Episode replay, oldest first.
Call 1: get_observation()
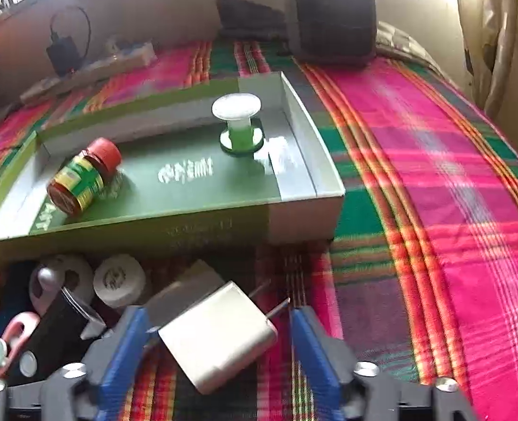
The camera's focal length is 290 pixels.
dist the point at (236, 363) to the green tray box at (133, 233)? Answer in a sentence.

Between the point at (236, 363) and the green tray box at (133, 233), the distance is 0.080m.

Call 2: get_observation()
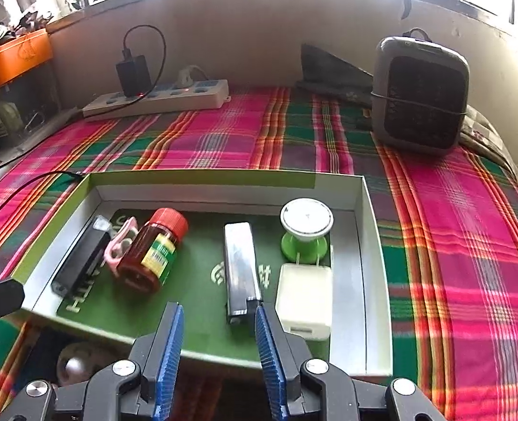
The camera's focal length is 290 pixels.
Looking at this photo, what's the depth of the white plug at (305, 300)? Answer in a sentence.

In camera coordinates, the white plug at (305, 300) has a depth of 0.156m.

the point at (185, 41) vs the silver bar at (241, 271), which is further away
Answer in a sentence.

Depth comparison of the point at (185, 41) and the silver bar at (241, 271): the farther is the point at (185, 41).

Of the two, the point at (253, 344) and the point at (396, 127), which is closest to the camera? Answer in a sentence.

When the point at (253, 344) and the point at (396, 127) are compared by distance to the camera, the closer is the point at (253, 344).

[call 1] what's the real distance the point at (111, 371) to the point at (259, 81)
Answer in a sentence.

The distance of the point at (111, 371) from the point at (259, 81) is about 0.231m.

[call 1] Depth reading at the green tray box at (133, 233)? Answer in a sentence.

The distance from the camera to the green tray box at (133, 233) comes out to 0.135m.

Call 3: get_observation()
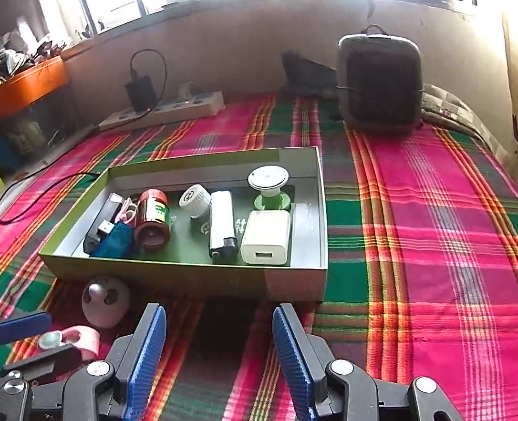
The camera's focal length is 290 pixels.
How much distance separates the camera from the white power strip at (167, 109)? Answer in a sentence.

The camera is separated from the white power strip at (167, 109) by 0.508m.

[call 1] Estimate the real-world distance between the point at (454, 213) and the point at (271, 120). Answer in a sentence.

A straight line from the point at (454, 213) to the point at (271, 120) would be 0.162m long.

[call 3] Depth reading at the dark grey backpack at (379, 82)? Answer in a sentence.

Measured from the camera, the dark grey backpack at (379, 82) is 0.332m away.

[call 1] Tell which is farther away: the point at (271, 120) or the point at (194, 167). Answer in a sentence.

Comparing the point at (271, 120) with the point at (194, 167), the object at greater depth is the point at (271, 120).

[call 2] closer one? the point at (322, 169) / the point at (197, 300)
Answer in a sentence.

Comparing how far the point at (322, 169) and the point at (197, 300) are from the camera, the nearer is the point at (197, 300).

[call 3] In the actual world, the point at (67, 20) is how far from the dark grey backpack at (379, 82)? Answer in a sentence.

Measured point to point, the point at (67, 20) and the dark grey backpack at (379, 82) are 0.769m apart.

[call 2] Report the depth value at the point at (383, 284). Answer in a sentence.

Along the camera's viewing axis, the point at (383, 284) is 0.147m out.

